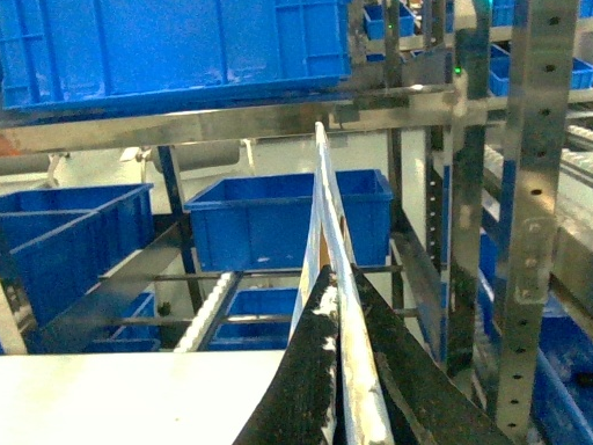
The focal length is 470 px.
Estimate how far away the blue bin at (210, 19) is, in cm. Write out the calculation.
Real size ≈ 39.5 cm
Edges: (0, 49), (348, 1)
Size in pixels = √((348 − 0)² + (49 − 1)²) = 351 px
Distance = focal length × real size ÷ size in pixels = 470 × 39.5 ÷ 351 = 52.9 cm
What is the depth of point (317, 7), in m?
0.489
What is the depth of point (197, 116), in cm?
50.1
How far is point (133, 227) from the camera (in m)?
1.257
